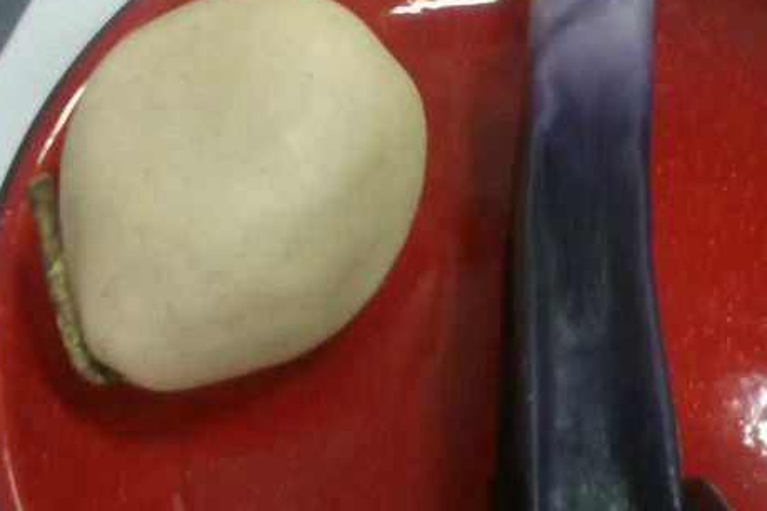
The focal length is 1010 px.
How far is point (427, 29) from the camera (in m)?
0.27
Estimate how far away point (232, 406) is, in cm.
23.8
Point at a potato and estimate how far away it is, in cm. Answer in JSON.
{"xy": [234, 202], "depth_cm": 19.1}
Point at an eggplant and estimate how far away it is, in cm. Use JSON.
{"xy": [587, 333], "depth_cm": 18.6}
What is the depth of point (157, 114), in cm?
19.6
